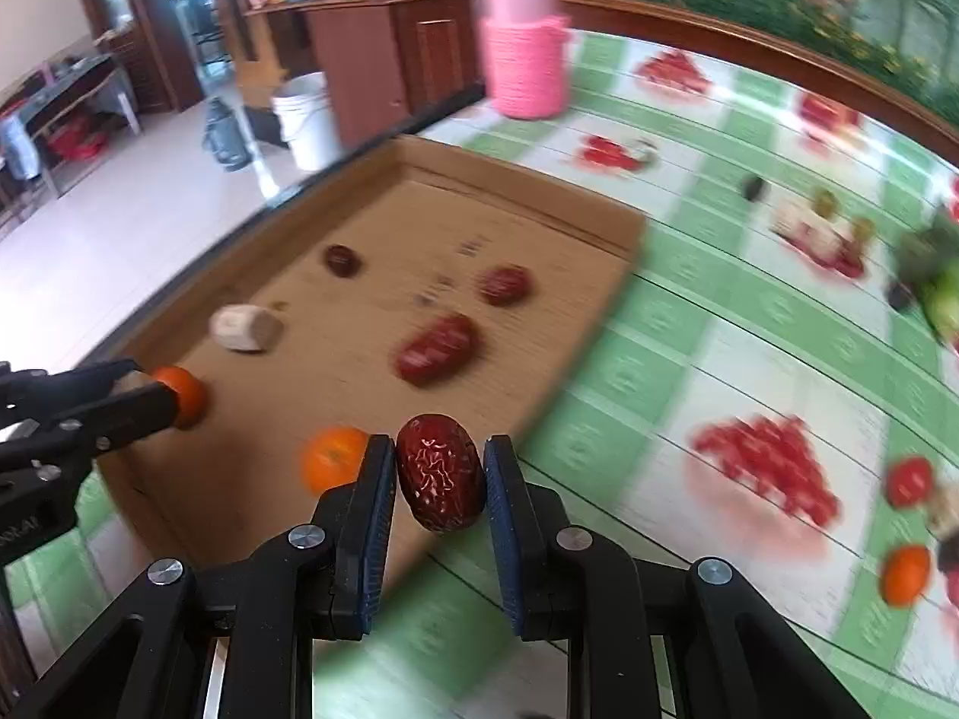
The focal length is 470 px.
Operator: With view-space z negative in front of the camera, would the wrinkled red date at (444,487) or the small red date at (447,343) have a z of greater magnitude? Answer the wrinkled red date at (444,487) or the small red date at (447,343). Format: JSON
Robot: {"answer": "the small red date"}
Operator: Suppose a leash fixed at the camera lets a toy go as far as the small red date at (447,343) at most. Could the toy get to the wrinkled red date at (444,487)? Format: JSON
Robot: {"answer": "yes"}
